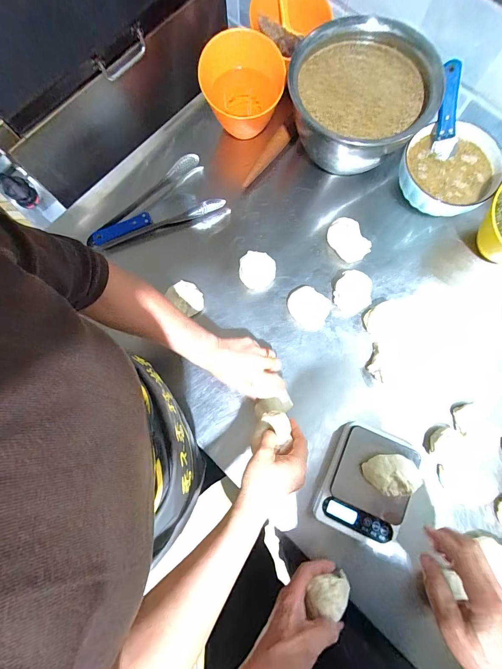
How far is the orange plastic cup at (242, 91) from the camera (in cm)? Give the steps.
Endpoints: (242, 28), (242, 140)
Physical span ≈ 21.9 cm
Span in the image = 140 − 28 = 112 px
Focal length ≈ 300 px
Distance from the camera = focal length × physical span ÷ span in the image = 300 × 21.9 ÷ 112 = 58.7 cm
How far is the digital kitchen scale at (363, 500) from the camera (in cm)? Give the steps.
Endpoints: (389, 436), (348, 535)
Physical span ≈ 17.8 cm
Span in the image = √((389 − 348)² + (535 − 436)²) = 107 px
Distance from the camera = focal length × physical span ÷ span in the image = 300 × 17.8 ÷ 107 = 49.9 cm
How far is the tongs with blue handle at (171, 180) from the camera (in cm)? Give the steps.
Endpoints: (86, 243), (202, 170)
Physical span ≈ 27.3 cm
Span in the image = √((202 − 86)² + (243 − 170)²) = 137 px
Distance from the camera = focal length × physical span ÷ span in the image = 300 × 27.3 ÷ 137 = 59.8 cm
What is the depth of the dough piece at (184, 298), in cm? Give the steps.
Endpoints: (173, 284), (201, 312)
Physical span ≈ 7.3 cm
Span in the image = √((201 − 173)² + (312 − 284)²) = 40 px
Distance from the camera = focal length × physical span ÷ span in the image = 300 × 7.3 ÷ 40 = 54.8 cm
